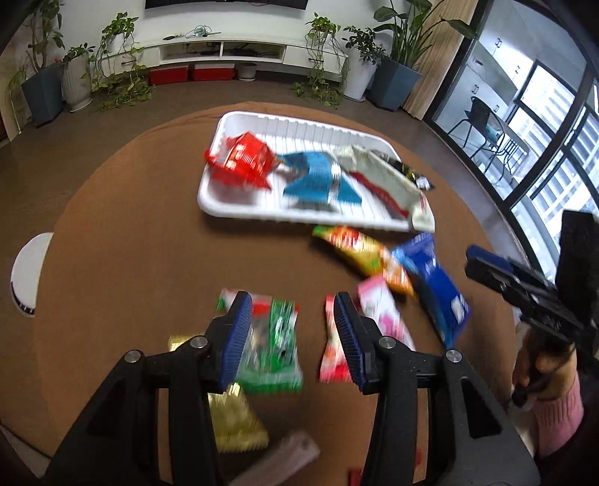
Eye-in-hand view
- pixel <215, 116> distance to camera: 352 millimetres
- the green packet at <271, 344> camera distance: 159 millimetres
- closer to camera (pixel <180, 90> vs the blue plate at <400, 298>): no blue plate in view
